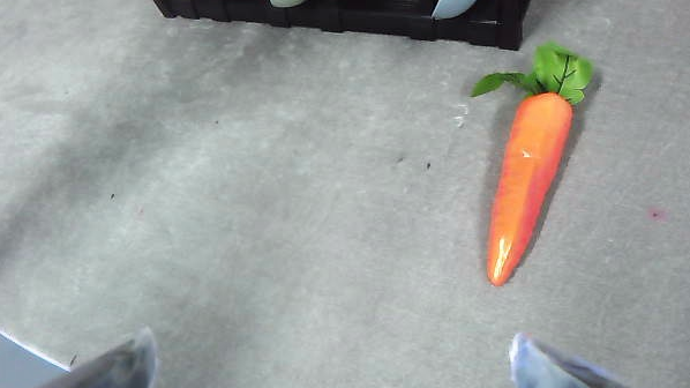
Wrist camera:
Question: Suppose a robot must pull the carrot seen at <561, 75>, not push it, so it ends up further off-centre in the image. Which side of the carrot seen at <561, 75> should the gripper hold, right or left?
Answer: right

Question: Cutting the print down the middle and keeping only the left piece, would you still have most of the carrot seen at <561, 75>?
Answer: no

